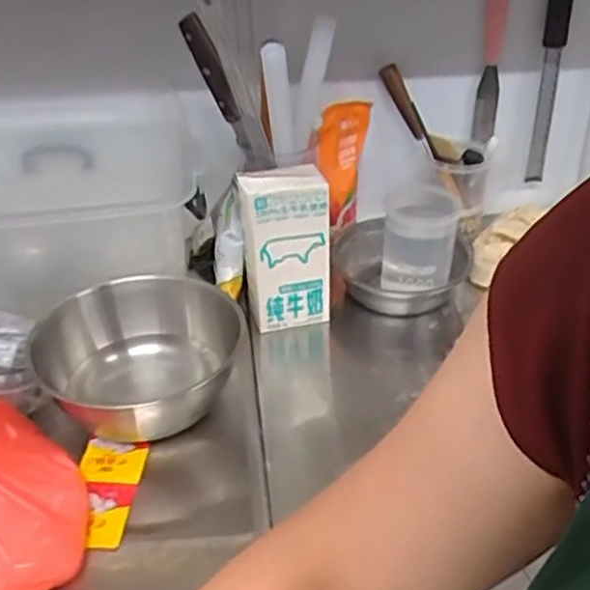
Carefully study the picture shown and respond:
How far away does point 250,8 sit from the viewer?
770mm

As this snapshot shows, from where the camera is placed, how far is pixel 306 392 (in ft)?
2.993

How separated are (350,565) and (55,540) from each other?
0.385 meters

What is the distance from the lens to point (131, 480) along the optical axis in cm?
75.2

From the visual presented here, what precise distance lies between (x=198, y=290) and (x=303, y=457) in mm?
221

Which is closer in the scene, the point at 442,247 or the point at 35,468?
the point at 35,468

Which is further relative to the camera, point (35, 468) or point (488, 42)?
point (488, 42)

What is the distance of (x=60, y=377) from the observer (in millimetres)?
821

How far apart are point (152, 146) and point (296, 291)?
285mm

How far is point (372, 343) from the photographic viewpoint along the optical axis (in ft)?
3.107

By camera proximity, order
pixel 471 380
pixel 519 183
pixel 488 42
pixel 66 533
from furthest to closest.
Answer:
1. pixel 519 183
2. pixel 488 42
3. pixel 66 533
4. pixel 471 380

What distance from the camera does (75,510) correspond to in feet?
2.242

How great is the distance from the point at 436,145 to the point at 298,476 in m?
0.486

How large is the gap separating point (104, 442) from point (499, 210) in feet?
2.263

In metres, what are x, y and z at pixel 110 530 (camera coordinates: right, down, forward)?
(-0.170, 0.218, 0.692)

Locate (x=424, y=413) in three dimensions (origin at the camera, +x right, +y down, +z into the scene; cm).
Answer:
(5.8, 5.3, 32.8)

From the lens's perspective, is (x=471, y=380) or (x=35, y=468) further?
(x=35, y=468)

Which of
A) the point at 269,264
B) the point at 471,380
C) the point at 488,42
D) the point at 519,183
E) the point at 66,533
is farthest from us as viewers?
the point at 519,183

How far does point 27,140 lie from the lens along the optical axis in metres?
0.972

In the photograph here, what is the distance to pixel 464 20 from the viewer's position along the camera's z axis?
3.157ft

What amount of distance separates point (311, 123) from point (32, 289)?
0.403m

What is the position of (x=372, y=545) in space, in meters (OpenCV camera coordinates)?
(0.035, 0.113, 0.335)

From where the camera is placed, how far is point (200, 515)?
31.74 inches
